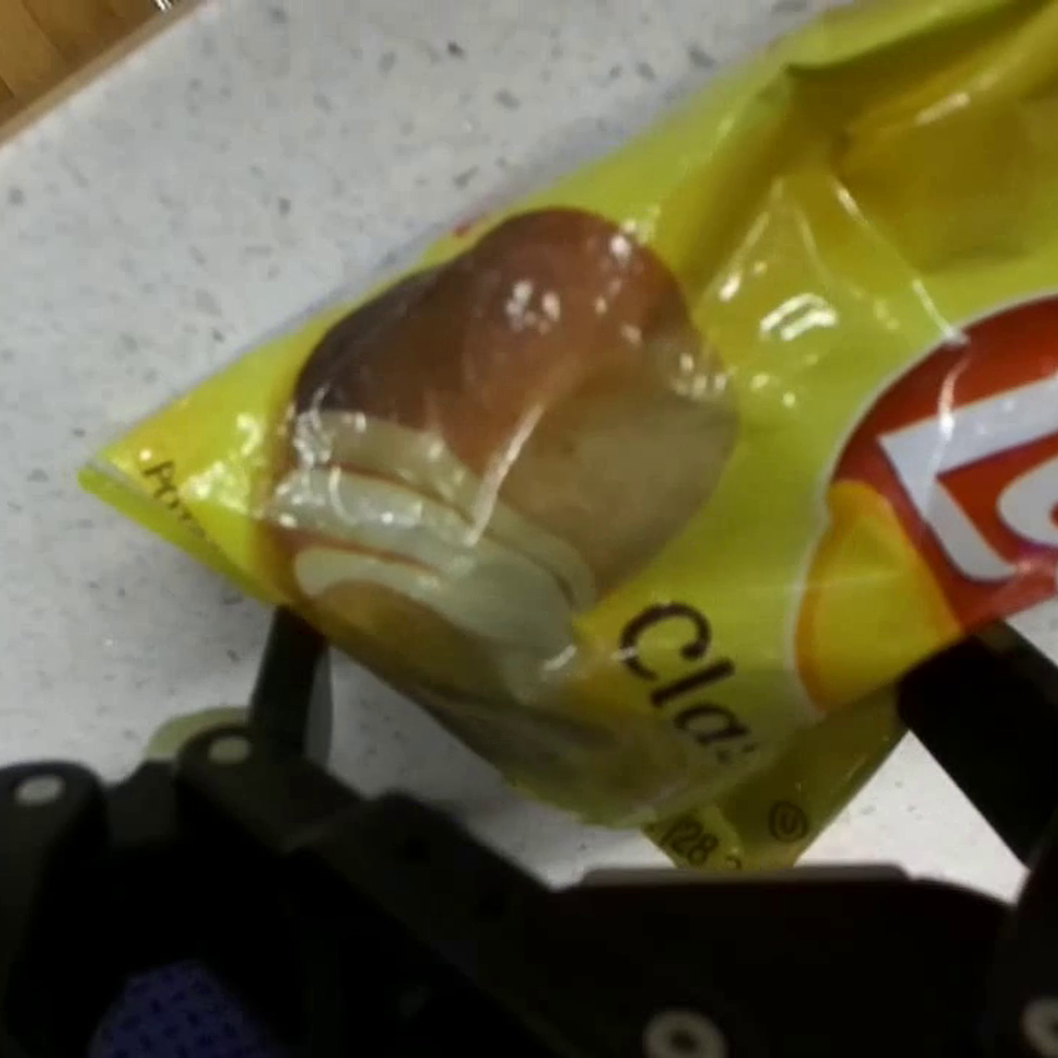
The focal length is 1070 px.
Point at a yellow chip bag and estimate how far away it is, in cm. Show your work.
Pixel: (894, 350)
Edges: (649, 133), (952, 640)
Size in the image = sqrt((952 - 649)^2 + (640 - 133)^2) = 591 px
Physical size: about 5.6 cm
Distance from the camera = focal length * physical size / size in the image = 1070 * 5.6 / 591 = 10.1 cm
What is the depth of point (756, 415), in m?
0.10
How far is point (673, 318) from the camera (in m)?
0.10
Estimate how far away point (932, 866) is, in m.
0.21
